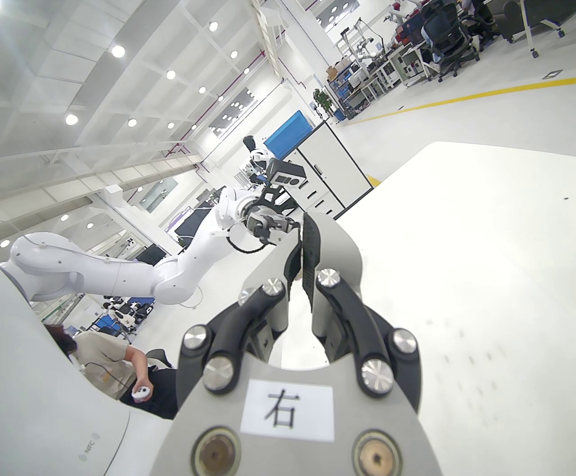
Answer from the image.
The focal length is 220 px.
> How far away does the blue panel @ [290, 129] sit from the point where this was shot, in metres?
2.38
> Which of point [515, 89] and the potted plant @ [322, 102] is at the front, depth-wise?
point [515, 89]
> Which is further into the scene, point [154, 15] or point [95, 104]?
point [95, 104]
> Is point [445, 347] nearer to the camera than point [447, 238], or the other way round?
point [445, 347]
> Compute the depth of point [424, 370] in camera coordinates. (Unit: metres)
0.24
